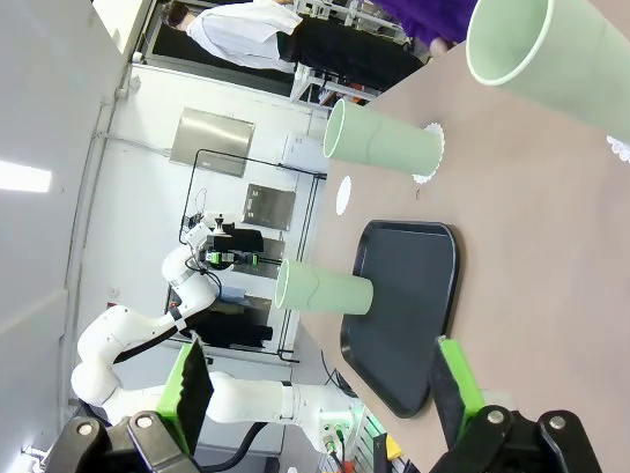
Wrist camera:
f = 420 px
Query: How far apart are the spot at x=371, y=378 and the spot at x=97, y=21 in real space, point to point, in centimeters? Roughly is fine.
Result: Roughly 397 cm.
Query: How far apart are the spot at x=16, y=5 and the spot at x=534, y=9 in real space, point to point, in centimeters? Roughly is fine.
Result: Roughly 304 cm.
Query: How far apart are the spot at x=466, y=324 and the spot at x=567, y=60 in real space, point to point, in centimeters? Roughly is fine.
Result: Roughly 33 cm.
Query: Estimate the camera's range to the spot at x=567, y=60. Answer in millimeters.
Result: Its depth is about 186 mm.
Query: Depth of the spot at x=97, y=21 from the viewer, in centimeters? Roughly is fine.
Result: The spot at x=97, y=21 sits about 317 cm away.
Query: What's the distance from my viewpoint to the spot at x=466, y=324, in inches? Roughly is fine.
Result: 18 in or so.
